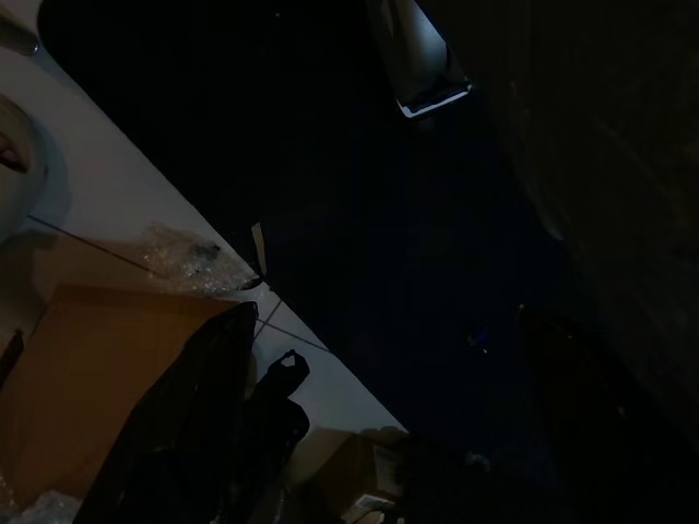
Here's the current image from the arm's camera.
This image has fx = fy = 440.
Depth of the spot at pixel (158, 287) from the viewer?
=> 0.705 m
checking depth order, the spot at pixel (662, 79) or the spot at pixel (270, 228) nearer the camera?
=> The spot at pixel (662, 79)
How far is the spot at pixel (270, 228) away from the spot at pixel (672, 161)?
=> 0.642 m
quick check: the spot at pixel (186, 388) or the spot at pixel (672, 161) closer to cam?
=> The spot at pixel (186, 388)
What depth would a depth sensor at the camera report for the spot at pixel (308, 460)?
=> 0.973 m
